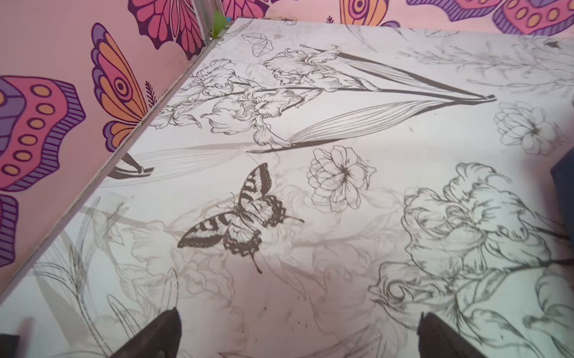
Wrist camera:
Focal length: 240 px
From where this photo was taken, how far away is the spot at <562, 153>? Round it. About 19 cm
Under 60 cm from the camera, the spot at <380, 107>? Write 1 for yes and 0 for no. 1
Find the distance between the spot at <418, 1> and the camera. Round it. About 34 cm
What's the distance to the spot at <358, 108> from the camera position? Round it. About 25 cm
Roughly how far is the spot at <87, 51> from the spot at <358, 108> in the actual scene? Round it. About 28 cm
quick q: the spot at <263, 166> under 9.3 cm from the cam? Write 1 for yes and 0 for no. 0
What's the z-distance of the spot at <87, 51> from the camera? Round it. About 27 cm
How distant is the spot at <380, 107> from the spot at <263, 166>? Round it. About 13 cm
